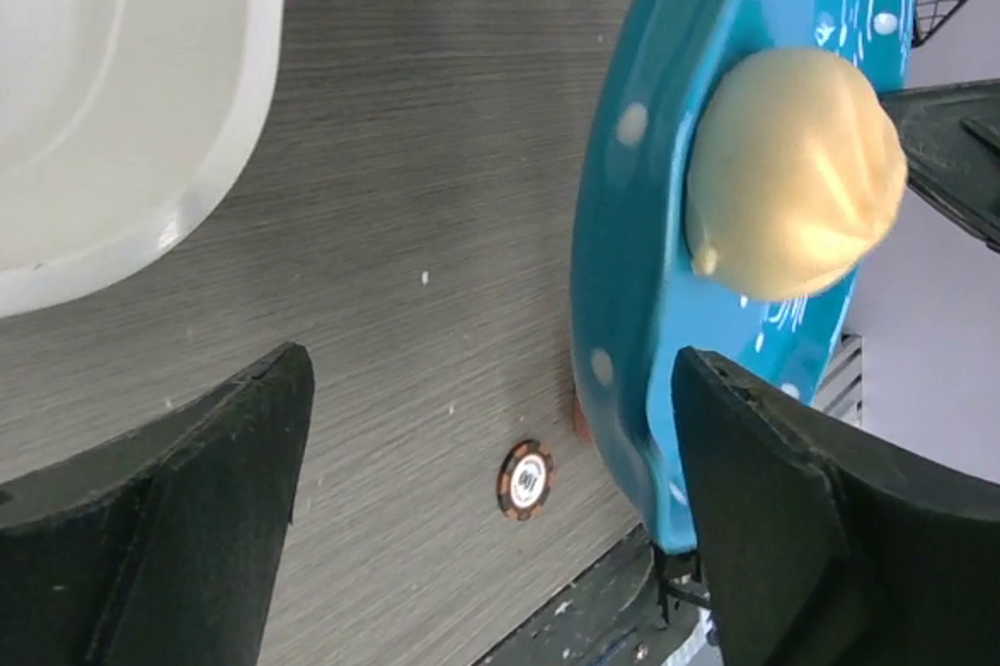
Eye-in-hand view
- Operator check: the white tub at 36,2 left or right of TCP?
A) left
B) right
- A
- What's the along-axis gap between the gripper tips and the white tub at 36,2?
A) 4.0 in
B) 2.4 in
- A
